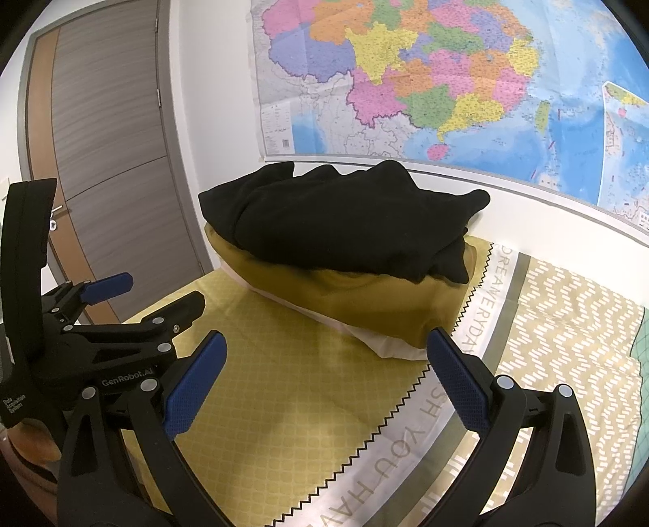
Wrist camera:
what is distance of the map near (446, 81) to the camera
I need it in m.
0.269 m
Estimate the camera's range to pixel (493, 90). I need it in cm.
22.7 cm
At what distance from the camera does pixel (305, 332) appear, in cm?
29.7 cm
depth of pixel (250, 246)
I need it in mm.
293 mm
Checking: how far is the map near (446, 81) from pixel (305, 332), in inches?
16.3 in
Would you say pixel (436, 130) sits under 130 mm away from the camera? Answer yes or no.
no
